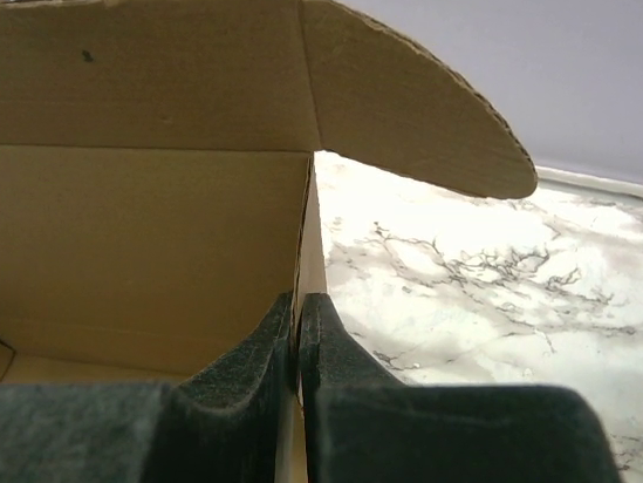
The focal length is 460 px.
Looking through the camera, pixel x=46, y=413 is about thirty-three millimetres away.
A straight line from pixel x=38, y=271 to pixel x=626, y=279 would be four hundred thirteen millimetres long.
Along the camera's viewing axis, pixel x=384, y=256 is three hundred ninety-two millimetres out.
Of pixel x=429, y=253 and pixel x=38, y=271, the one farther from the camera is pixel x=429, y=253.
The distance from the camera to pixel x=390, y=68 comes out to one hundred three millimetres.
Pixel x=626, y=279 sits three hundred seventy millimetres from the camera.
Relative to the camera, pixel x=233, y=202 sits at a depth of one hundred fifty-nine millimetres.
